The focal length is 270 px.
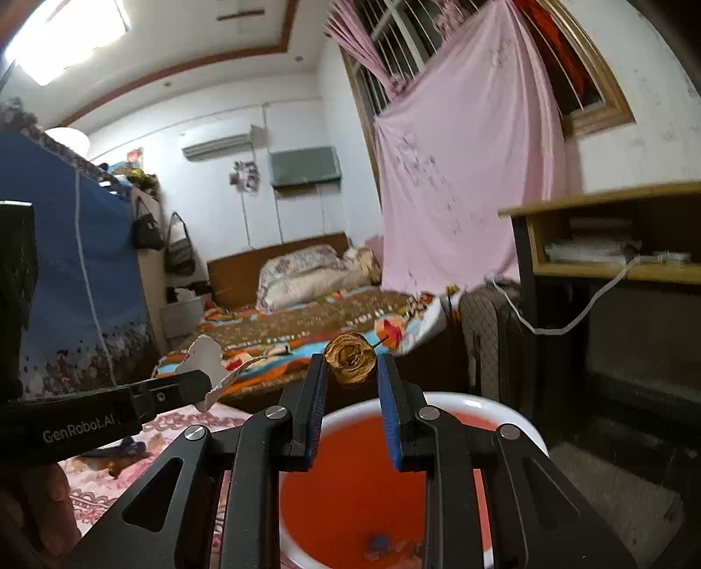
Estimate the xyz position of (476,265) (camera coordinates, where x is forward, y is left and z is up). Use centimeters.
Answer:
(110.7, -57.3, 11.9)

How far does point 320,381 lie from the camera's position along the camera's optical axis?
99 mm

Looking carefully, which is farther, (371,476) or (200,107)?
(200,107)

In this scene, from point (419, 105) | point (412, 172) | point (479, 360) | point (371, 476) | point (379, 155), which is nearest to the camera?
point (371, 476)

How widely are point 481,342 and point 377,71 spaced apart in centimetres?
179.1

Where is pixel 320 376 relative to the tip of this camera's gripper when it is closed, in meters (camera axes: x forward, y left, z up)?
(-0.028, 0.012, 0.004)

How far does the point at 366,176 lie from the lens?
204.3 centimetres

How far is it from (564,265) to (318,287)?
1779mm

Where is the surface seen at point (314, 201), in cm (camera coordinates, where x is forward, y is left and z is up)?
(267.9, 33.9, 93.9)

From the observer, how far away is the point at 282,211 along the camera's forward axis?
2.60 m

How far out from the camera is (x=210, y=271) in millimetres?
2357

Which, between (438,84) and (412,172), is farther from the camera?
(412,172)

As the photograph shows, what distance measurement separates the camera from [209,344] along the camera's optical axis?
0.499 ft

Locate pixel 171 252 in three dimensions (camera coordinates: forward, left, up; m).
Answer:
(2.205, 1.719, 0.388)

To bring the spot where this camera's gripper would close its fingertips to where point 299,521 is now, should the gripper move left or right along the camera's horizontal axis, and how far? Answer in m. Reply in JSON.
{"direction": "left", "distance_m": 0.049}

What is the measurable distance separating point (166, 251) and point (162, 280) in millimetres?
307

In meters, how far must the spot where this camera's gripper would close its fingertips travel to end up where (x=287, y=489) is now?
0.20

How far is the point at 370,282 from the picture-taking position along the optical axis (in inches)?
86.28

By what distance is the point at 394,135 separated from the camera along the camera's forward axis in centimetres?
151.9

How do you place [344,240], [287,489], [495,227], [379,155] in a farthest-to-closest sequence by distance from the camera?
[344,240] → [379,155] → [495,227] → [287,489]

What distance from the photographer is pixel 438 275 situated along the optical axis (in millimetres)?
1383

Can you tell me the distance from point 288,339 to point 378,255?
130.3cm

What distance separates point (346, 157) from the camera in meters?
2.38

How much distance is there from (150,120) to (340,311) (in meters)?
3.22

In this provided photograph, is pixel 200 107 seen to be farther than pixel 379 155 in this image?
Yes

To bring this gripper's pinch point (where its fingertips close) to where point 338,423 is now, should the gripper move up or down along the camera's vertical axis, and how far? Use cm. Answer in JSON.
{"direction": "down", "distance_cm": 13.1}

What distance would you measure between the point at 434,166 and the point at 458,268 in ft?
1.79
